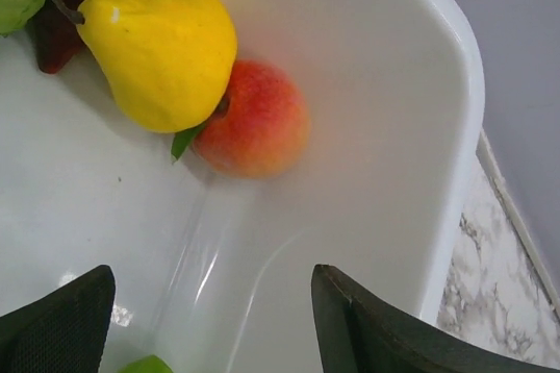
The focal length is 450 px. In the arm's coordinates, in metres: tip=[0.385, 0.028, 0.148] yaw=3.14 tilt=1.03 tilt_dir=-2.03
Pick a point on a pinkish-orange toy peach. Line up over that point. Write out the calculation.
Pinkish-orange toy peach: pixel (250, 144)
Spot straight below the gripper: (81, 251)
Error right in the picture: about 0.076 m
Error up in the picture: about 0.059 m
Picture right, in the arm's axes = (cos(yaw), sin(yaw)) = (cos(3.14), sin(3.14)) = (-1.000, 0.002)
Picture up, in the arm's axes = (-sin(yaw), cos(yaw)) = (-0.002, -1.000)
Move = error right * picture right + error up * picture up = 0.076 * (-1.000, 0.002) + 0.059 * (-0.002, -1.000) = (-0.076, -0.059) m
Target = tip + move = (0.385, 0.028) + (-0.076, -0.059) = (0.309, -0.031) m
Distance to move = sqrt((-0.076)^2 + (-0.059)^2) = 0.096 m
Already lined up (within 0.02 m)? 0.096 >= 0.02, so no
